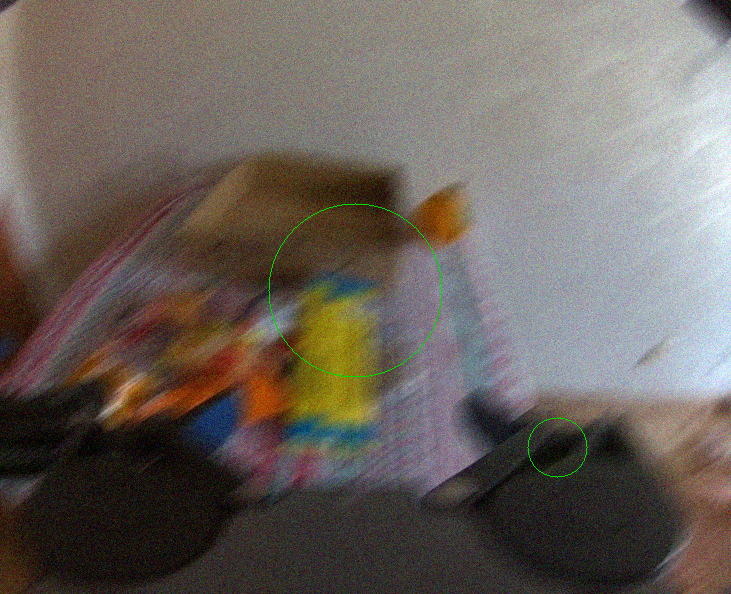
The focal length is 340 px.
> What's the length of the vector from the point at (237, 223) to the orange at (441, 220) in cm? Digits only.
30.2
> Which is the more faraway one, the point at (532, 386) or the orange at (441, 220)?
point at (532, 386)
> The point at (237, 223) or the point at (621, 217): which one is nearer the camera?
point at (237, 223)
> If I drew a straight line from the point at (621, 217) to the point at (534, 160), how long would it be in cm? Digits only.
26.8
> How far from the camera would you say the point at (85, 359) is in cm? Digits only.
26.9
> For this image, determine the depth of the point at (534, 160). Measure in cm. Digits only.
50.3
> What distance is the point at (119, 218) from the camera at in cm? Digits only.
60.8
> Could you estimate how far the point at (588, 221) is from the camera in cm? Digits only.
56.7
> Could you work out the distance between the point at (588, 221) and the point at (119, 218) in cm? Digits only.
101.5
